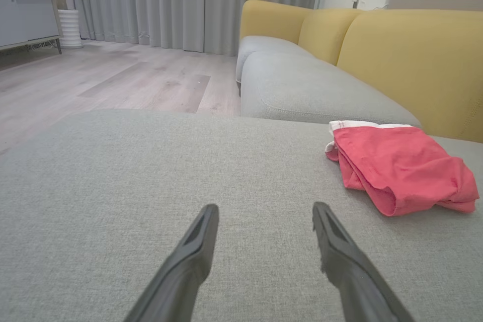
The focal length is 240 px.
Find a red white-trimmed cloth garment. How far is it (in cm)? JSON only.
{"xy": [397, 165], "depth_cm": 28.3}
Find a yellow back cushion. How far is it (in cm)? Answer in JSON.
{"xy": [477, 68], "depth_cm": 65.0}
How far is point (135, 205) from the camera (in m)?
0.24
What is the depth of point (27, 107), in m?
1.25
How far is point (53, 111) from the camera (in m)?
1.25
